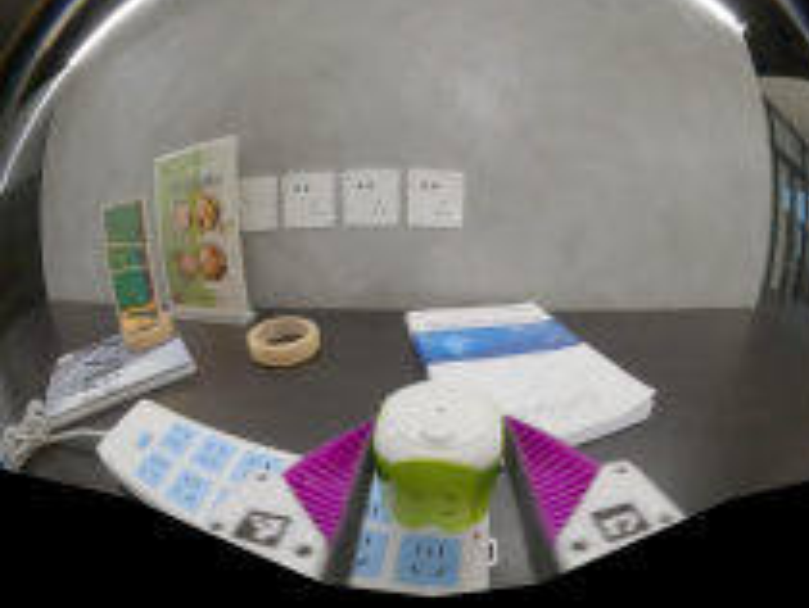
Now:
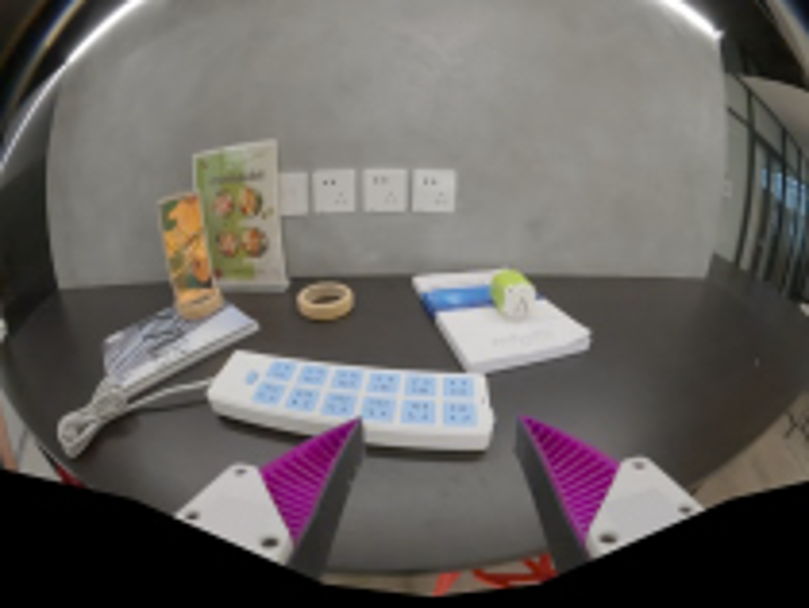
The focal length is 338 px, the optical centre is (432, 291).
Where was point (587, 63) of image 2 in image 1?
[618, 47]
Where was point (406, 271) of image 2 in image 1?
[400, 304]
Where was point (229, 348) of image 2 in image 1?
[152, 391]
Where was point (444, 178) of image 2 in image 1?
[448, 182]
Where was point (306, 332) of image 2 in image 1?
[251, 381]
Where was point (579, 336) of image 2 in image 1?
[639, 401]
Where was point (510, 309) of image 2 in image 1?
[536, 361]
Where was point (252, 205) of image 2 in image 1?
[210, 217]
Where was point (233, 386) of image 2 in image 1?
[123, 446]
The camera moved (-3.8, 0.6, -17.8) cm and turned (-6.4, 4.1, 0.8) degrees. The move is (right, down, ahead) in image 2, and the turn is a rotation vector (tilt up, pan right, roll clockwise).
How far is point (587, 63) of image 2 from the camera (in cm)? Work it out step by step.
In image 1: (618, 47)
Lens distortion: too large to triangulate
Depth ≈ 58.3 cm
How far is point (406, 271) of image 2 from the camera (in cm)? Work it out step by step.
In image 1: (400, 304)
Lens distortion: small
Without the rotation = (400, 304) rotated by (6.4, -4.1, -0.8) degrees = (375, 267)
Shift in x = 375 - 406 = -31 px
Pixels from centre = 375 - 432 = -57 px
Depth = (focal length · move right - pixels from centre · move ahead) / shift = (338 · (-3.8) - (-57) · (-17.8)) / (-31) = (-1284.4 - 1014.6) / (-31) = -2299 / (-31) = 74.2 cm
